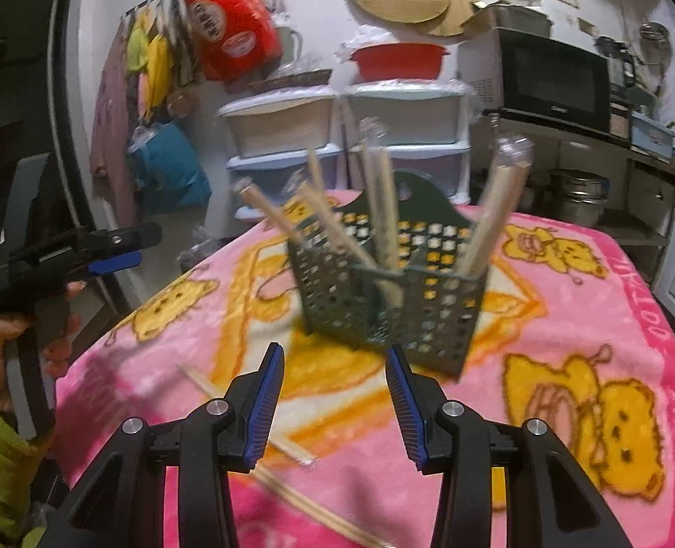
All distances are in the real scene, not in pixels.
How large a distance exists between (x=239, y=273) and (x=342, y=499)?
0.37m

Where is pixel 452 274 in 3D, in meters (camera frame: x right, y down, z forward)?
(0.082, 0.000, 0.197)

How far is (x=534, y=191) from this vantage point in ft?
2.94

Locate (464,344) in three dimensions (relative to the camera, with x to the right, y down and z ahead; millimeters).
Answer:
(104, 57, 219)

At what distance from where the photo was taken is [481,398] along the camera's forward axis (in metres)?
0.22

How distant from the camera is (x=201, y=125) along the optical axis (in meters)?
0.97

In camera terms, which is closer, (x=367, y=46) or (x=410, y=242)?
(x=410, y=242)

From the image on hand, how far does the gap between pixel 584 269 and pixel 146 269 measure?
1.70 meters

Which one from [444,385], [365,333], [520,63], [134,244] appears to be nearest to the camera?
[134,244]

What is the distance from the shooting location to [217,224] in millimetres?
1217

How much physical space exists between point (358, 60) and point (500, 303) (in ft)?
2.50

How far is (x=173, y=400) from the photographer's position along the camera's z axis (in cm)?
24.2

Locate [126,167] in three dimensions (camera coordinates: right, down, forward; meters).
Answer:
(-0.877, -0.453, 0.929)

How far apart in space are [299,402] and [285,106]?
0.72 m

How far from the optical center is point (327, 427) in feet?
0.70

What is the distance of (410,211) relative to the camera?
10.44 inches

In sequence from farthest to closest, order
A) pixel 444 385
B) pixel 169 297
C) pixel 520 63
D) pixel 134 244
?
pixel 520 63 > pixel 169 297 > pixel 444 385 > pixel 134 244

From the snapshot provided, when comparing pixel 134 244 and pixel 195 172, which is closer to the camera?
pixel 134 244

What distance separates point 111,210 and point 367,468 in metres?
1.50

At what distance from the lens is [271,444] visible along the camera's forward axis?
0.20 m

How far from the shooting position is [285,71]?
2.252ft

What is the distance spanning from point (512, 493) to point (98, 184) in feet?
5.13

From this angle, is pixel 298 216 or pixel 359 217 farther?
pixel 298 216
